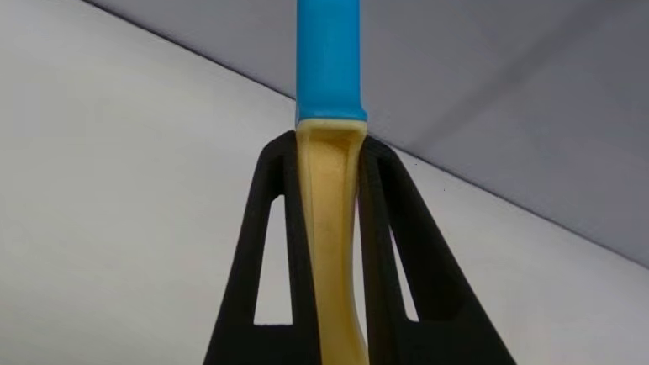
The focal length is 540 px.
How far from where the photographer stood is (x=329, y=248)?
0.357ft

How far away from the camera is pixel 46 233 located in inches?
11.71

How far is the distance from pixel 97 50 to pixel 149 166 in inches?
3.36

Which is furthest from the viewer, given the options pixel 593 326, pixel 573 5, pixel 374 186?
pixel 593 326

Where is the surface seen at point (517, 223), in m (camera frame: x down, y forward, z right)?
(0.028, 0.388, 0.134)

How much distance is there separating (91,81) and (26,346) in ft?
0.528

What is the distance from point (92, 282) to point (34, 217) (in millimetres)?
50

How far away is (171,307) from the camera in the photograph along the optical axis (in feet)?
1.003

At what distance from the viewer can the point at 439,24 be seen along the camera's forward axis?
26.0 centimetres

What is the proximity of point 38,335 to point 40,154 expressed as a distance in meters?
0.104

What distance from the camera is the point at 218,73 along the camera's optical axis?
35.8 cm

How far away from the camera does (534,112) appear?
29.6 cm

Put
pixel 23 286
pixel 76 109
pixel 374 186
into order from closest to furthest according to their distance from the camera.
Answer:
1. pixel 374 186
2. pixel 23 286
3. pixel 76 109

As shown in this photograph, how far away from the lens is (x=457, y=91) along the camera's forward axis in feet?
0.986

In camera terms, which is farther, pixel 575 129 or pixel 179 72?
pixel 179 72

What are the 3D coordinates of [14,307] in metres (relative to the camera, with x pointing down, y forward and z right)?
(0.067, 0.282, -0.168)

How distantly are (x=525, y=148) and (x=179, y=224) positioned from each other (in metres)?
0.210

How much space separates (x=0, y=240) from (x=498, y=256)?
0.310 m

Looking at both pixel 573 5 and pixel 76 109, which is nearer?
pixel 573 5

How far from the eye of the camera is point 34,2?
13.21 inches

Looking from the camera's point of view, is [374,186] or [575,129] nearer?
[374,186]

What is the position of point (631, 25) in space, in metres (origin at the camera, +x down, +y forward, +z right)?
(-0.065, 0.229, 0.126)

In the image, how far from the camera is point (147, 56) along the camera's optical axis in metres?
0.347
